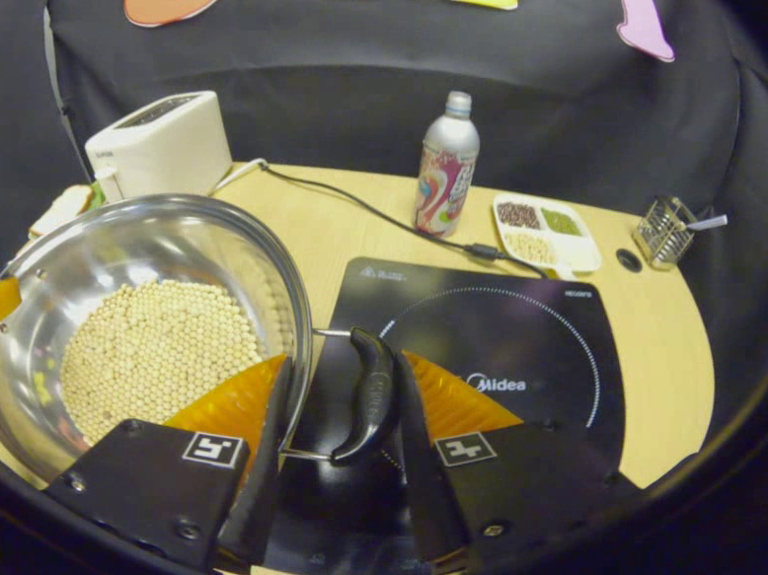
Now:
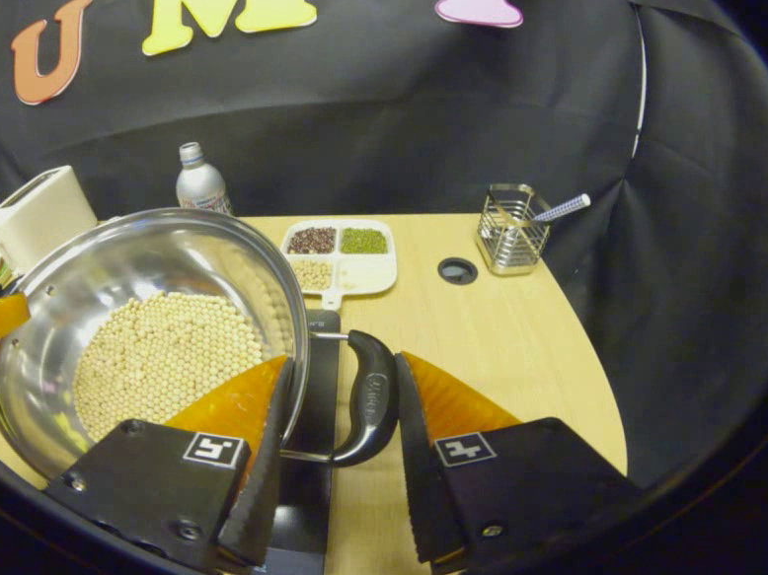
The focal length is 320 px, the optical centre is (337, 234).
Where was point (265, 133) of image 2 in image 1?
hidden
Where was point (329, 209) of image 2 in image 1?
[491, 186]
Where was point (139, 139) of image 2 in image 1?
[295, 79]
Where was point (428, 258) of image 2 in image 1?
[608, 246]
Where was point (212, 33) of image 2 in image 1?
out of view
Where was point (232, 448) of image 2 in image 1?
on the gripper
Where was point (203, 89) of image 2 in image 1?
[394, 40]
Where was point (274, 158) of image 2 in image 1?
hidden
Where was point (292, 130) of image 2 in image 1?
[481, 103]
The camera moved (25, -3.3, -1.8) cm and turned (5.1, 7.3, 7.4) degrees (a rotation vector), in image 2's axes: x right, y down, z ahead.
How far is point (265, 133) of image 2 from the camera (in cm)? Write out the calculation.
Same point in image 1: hidden, so can't triangulate
Estimated depth ≈ 57.8 cm
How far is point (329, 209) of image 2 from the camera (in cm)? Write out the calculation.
Same point in image 1: (491, 186)
Lens distortion: too large to triangulate
Estimated depth ≈ 67.9 cm
